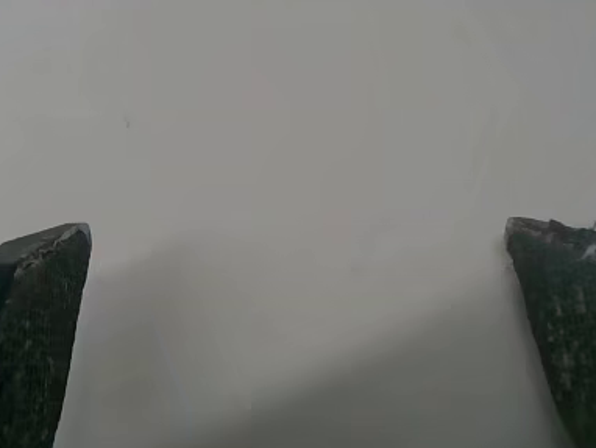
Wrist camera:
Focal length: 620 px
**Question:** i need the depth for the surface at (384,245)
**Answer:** 4.6 inches

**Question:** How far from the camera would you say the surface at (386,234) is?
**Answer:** 4.6 inches

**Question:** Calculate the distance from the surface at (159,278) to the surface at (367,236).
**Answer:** 1.6 inches

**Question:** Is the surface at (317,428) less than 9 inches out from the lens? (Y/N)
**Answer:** Y

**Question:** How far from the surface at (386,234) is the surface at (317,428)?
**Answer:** 1.5 inches

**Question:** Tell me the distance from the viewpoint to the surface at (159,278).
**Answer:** 4.6 inches

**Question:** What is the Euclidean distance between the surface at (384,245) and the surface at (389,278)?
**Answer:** 0.3 inches

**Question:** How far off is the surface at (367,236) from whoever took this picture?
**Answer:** 4.7 inches

